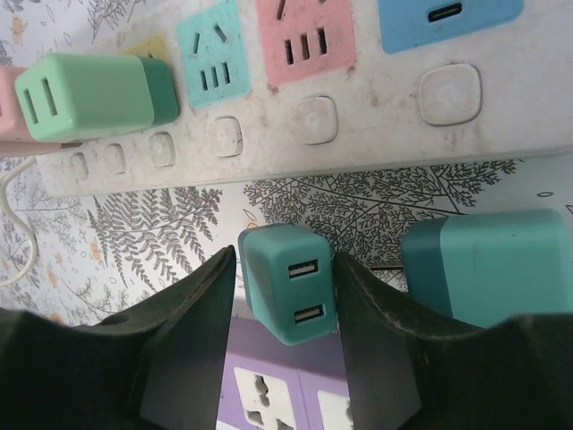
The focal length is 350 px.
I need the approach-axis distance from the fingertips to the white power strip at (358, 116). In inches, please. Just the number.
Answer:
0.4
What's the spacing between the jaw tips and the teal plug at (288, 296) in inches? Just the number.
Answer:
1.0
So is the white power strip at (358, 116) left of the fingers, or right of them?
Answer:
right
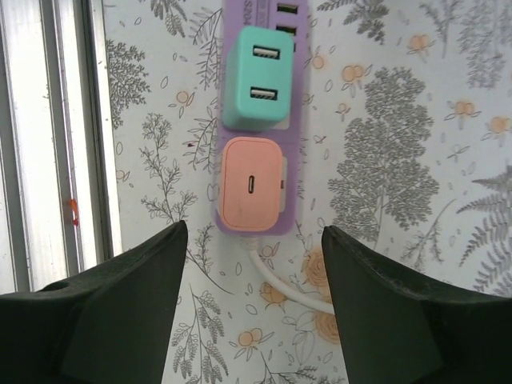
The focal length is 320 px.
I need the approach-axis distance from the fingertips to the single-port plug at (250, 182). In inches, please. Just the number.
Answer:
0.5
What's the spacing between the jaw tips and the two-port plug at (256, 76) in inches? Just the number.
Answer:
2.8
